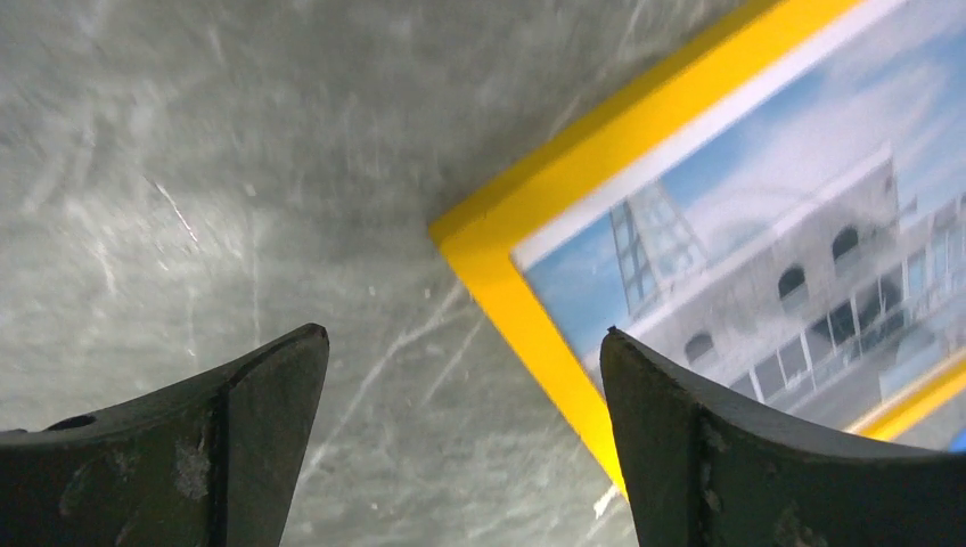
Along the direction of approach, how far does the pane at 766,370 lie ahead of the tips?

Estimated 6.0 cm.

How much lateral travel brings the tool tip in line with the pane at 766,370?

17.4 cm to the right.

